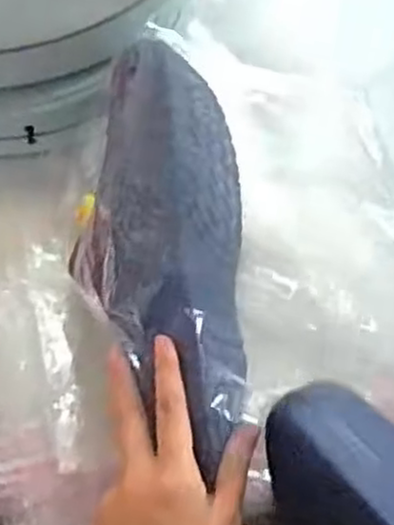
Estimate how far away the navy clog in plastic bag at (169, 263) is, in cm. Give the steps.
Endpoints: (143, 36), (152, 433)
True size ~ 26.9 cm
Size in pixels = sqrt((152 - 143)**2 + (433 - 36)**2) = 397 px
Focal length ~ 710 px
Distance from the camera = focal length * true size / size in pixels = 710 * 26.9 / 397 = 48.1 cm
